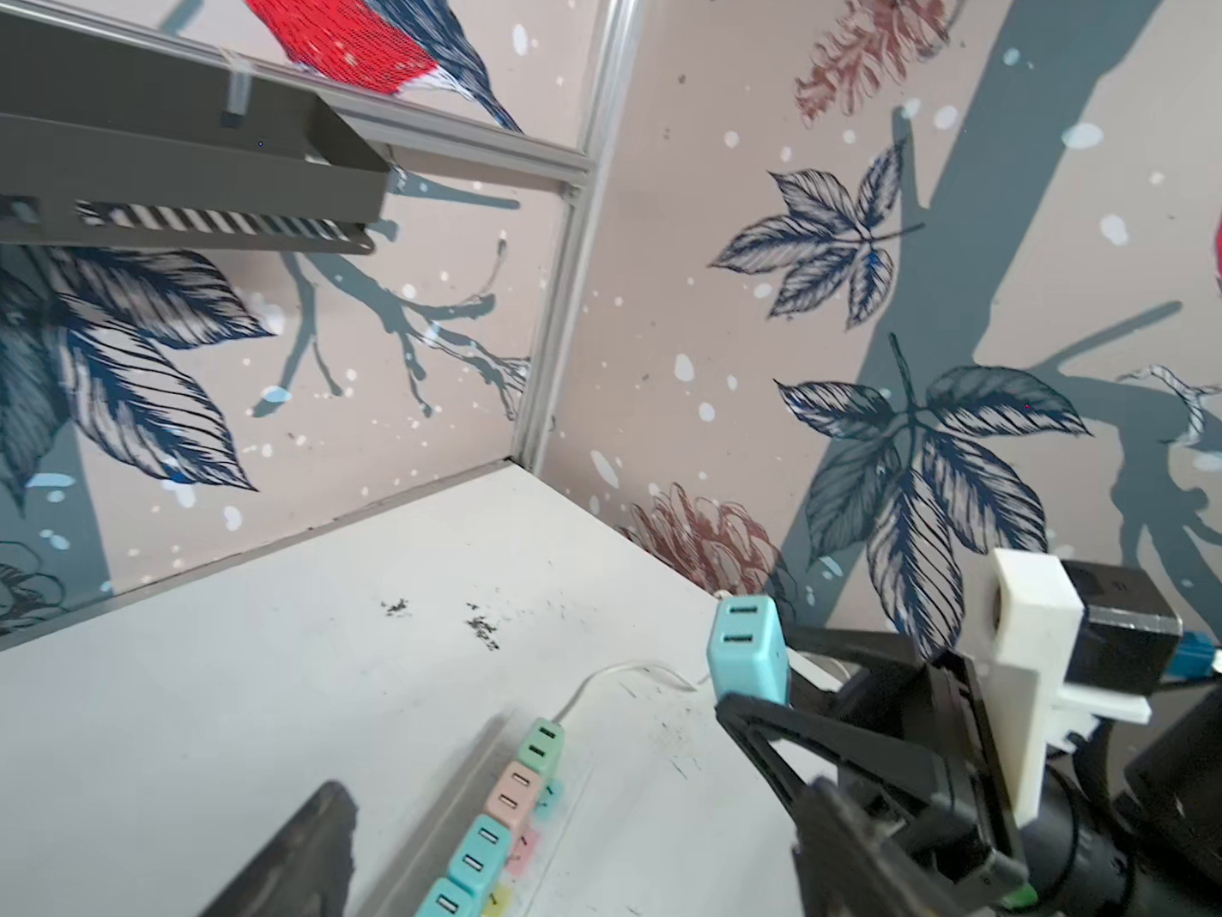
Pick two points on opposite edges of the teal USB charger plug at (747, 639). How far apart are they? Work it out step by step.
Real size ~ 4.1 cm
Opposite edges: (747, 596), (747, 695)
Apparent size = 695 - 596 = 99 px
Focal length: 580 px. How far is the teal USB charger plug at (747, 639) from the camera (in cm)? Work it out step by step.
Depth = focal length * real size / apparent size = 580 * 4.1 / 99 = 24.0 cm
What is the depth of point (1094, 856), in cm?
21.9
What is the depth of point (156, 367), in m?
0.510
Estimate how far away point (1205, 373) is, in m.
0.468
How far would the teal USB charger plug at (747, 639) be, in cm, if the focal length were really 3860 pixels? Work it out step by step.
Depth = focal length * real size / apparent size = 3860 * 4.1 / 99 = 159.9 cm
